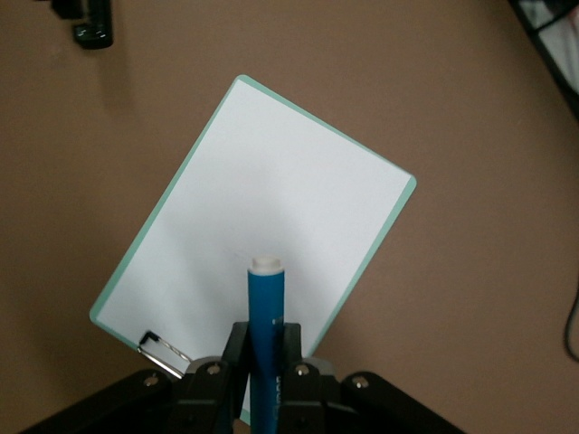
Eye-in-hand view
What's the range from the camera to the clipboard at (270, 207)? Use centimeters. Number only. 36.7
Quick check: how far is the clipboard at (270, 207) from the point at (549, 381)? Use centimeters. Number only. 33.4
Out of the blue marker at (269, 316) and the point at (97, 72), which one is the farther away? point at (97, 72)
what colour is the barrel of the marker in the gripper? blue
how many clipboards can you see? just one
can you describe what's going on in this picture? a black gripper is holding a marker upright above a brown surface. behind it lies a tilted board with white paper and a metal clip, and a few dark objects peek in at the edges.
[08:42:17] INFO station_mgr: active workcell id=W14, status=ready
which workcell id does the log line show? the log shows workcell id W14.
